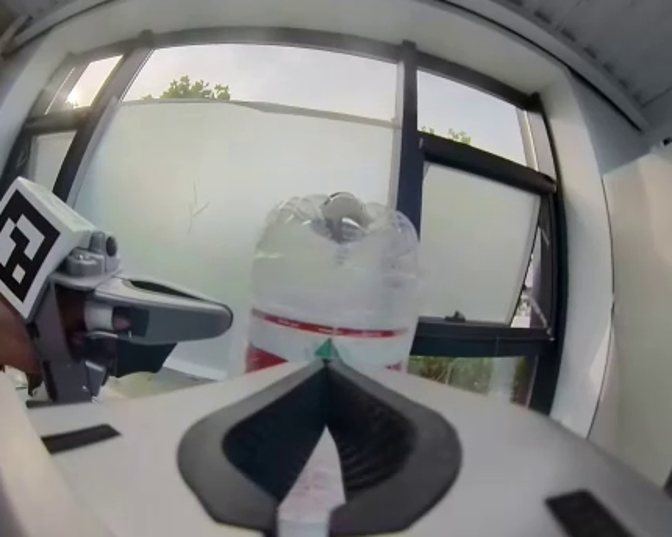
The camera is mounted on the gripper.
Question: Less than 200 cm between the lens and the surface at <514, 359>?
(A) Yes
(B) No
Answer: (A)

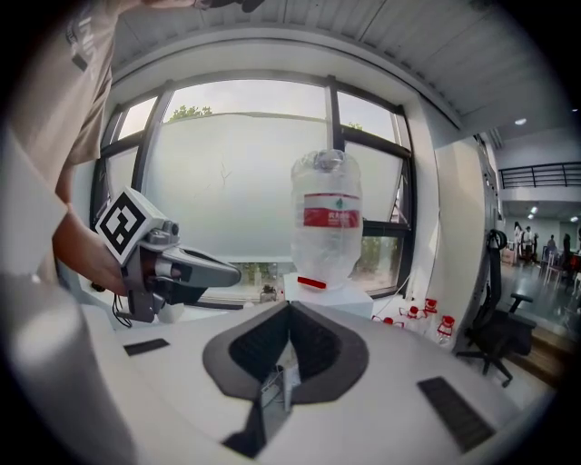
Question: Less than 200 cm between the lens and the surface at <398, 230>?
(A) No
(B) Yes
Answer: (B)

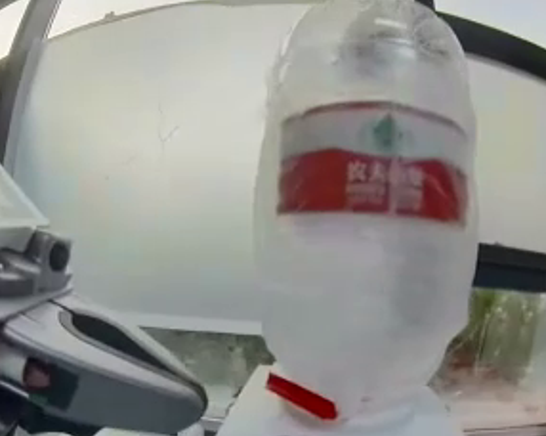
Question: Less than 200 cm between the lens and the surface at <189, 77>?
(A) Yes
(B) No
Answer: (A)

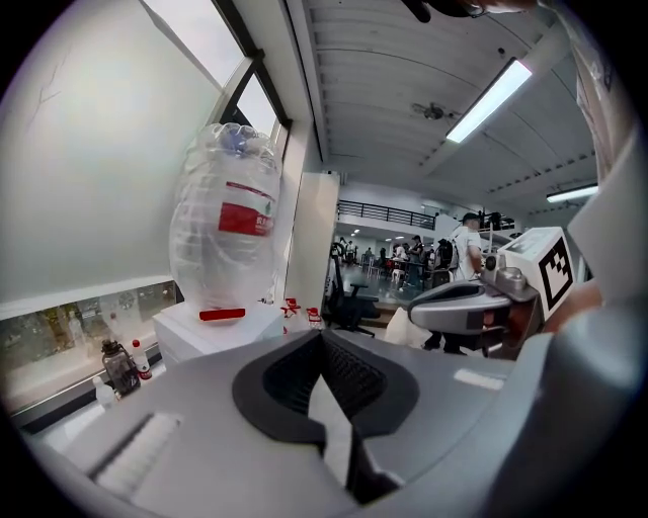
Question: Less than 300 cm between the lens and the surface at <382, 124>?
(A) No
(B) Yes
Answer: (B)

